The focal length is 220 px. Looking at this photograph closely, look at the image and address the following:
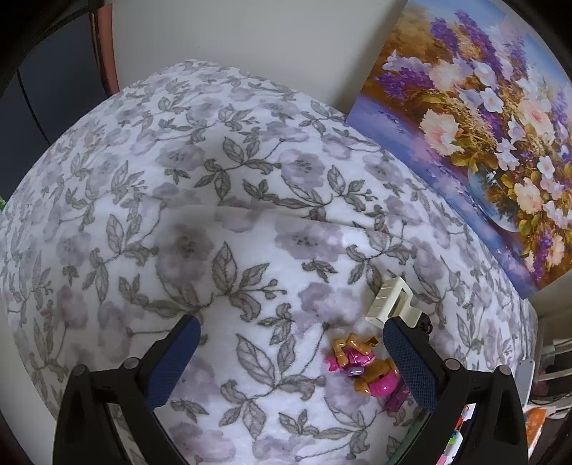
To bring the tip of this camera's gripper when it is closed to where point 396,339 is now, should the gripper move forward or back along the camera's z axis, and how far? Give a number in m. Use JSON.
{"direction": "back", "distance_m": 0.036}

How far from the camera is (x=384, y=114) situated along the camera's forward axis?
0.958 ft

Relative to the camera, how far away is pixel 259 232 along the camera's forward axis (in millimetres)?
228

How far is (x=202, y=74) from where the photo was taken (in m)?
0.348

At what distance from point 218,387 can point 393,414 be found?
194mm

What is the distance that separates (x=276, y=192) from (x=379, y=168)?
0.178 m

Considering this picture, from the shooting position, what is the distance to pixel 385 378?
160 millimetres

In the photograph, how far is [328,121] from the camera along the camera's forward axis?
1.091 ft

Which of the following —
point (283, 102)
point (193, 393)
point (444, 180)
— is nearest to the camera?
point (193, 393)

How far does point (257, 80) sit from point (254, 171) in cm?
28.1

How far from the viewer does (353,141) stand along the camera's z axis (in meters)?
0.321

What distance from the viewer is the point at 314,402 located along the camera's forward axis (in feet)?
0.573

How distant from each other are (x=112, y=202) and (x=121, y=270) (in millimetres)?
97

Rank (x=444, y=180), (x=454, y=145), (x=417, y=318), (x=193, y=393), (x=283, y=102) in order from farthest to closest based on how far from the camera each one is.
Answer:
(x=283, y=102), (x=444, y=180), (x=454, y=145), (x=417, y=318), (x=193, y=393)

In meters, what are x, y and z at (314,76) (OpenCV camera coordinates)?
(0.050, -0.350, 0.335)

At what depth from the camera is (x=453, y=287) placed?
0.246m

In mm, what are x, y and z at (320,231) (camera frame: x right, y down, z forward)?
(33, -22, 233)

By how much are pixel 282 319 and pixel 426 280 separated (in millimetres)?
195

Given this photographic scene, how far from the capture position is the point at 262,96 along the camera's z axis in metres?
0.332

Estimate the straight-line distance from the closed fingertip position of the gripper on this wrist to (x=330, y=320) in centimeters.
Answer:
9.5

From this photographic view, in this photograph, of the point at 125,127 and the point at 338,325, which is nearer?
the point at 338,325

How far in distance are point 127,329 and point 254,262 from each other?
0.151 metres

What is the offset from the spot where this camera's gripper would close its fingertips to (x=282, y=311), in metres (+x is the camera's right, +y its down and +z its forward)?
(-0.006, 0.022, 0.074)

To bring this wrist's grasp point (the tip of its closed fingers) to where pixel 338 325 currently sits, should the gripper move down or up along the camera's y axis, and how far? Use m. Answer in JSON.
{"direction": "down", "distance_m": 0.040}

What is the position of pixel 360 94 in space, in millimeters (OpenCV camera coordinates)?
(120, -266, 289)

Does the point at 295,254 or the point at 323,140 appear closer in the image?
the point at 295,254

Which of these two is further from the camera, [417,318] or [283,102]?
[283,102]
